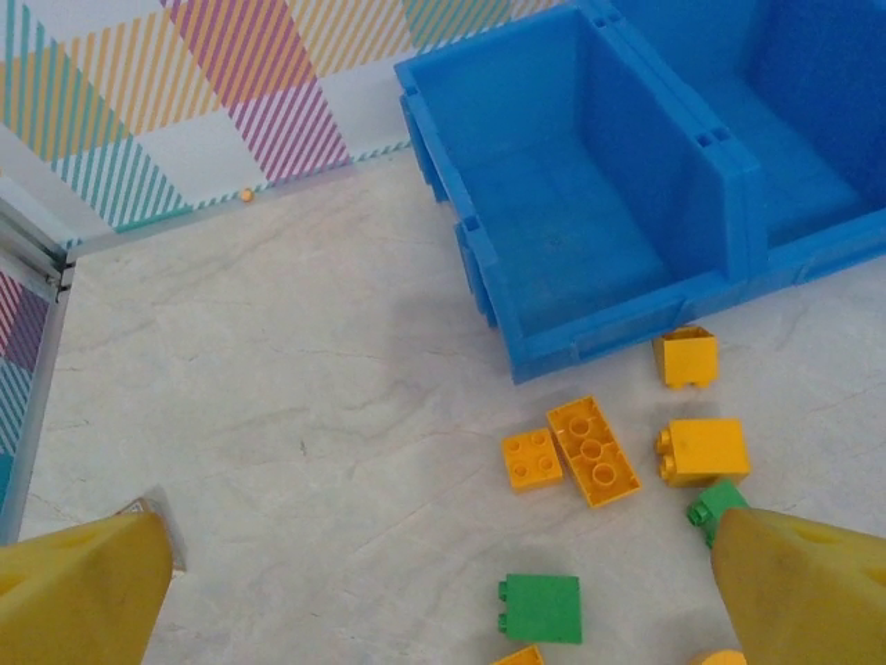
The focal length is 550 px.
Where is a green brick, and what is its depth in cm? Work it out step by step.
Pixel: (543, 613)
Edge pixels: (507, 609), (580, 609)
Apparent span = 580 − 507 = 73 px
Physical span ≈ 3.8 cm
Depth = focal length × physical span ÷ apparent span = 550 × 3.8 ÷ 73 = 28.6 cm
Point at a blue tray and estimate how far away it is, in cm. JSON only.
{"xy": [626, 214], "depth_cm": 42.4}
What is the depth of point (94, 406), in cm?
44.3
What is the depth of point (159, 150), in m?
0.504
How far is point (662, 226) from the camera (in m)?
0.373
